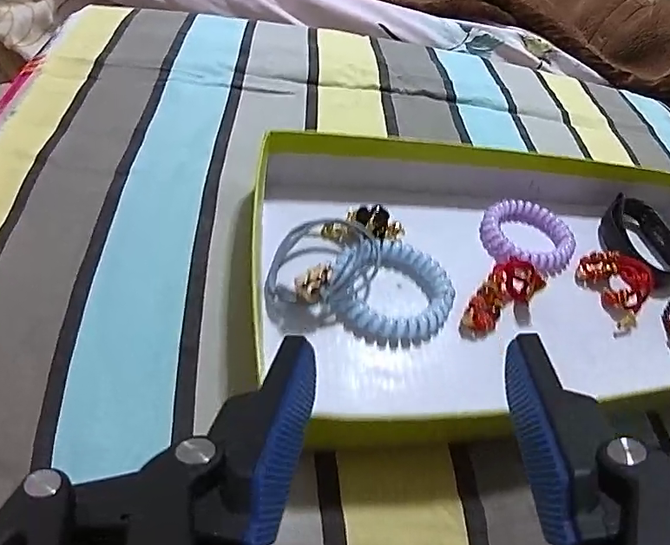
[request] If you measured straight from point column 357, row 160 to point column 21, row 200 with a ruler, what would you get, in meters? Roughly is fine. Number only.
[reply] 0.18
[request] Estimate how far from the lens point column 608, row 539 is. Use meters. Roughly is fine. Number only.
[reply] 0.06
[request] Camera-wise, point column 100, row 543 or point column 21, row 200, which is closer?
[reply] point column 100, row 543
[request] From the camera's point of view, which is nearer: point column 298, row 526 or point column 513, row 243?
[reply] point column 298, row 526
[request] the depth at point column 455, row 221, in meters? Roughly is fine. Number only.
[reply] 0.28
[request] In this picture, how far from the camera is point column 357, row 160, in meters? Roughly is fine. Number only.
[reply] 0.27
